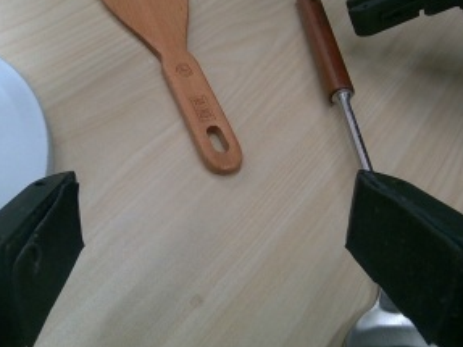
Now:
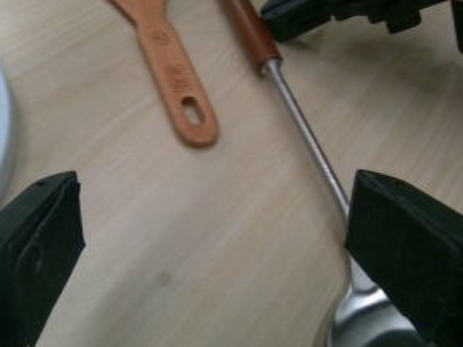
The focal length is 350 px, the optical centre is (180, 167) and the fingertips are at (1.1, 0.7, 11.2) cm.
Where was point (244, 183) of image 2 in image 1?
[268, 207]
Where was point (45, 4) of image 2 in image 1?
[75, 37]
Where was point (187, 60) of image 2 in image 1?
[210, 91]
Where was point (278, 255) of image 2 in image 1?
[303, 277]
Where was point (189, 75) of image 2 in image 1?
[212, 105]
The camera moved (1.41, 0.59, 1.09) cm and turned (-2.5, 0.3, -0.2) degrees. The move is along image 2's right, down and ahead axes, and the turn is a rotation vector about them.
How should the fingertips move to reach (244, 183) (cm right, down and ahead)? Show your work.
Same point in image 1: (268, 207)
Lens distortion: small
Without the rotation = (268, 207) rotated by (2.5, -0.3, 0.2) degrees = (266, 192)
Shift in x = 266 - 244 = 22 px
Pixels from centre = 266 - 180 = 86 px
Depth = (focal length * move right - pixels from centre * move ahead) / shift = (350 * 1.41 - 86 * 1.09) / 22 = (493.5 - 93.74) / 22 = 399.76 / 22 = 18.2 cm
Right of the camera = (x - centre x) * depth / focal length = (244 - 180) * 18.2 / 350 = 3.3 cm
Down from the camera = (y - centre y) * depth / focal length = (183 - 167) * 18.2 / 350 = 0.8 cm
Offset = (right, down, depth) - fingertips = (3.3, 0.8, 18.2) - (1.1, 0.7, 11.2) = (2.2, 0.1, 7.0) cm
If I closed now, would that point be between the fingertips? no
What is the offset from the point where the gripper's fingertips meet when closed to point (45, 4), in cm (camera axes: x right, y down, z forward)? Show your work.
Same point in image 1: (75, 37)
Lens distortion: small
Without the rotation = (75, 37) rotated by (2.5, -0.3, 0.2) degrees = (72, 19)
Shift in x = 72 - 45 = 27 px
Pixels from centre = 72 - 180 = -108 px
Depth = (focal length * move right - pixels from centre * move ahead) / shift = (350 * 1.41 - (-108) * 1.09) / 27 = (493.5 - (-117.72)) / 27 = 611.22 / 27 = 22.6 cm
Right of the camera = (x - centre x) * depth / focal length = (45 - 180) * 22.6 / 350 = -8.7 cm
Down from the camera = (y - centre y) * depth / focal length = (4 - 167) * 22.6 / 350 = -10.5 cm
Offset = (right, down, depth) - fingertips = (-8.7, -10.5, 22.6) - (1.1, 0.7, 11.2) = (-9.8, -11.2, 11.4) cm
If I closed now, would that point be between the fingertips? no
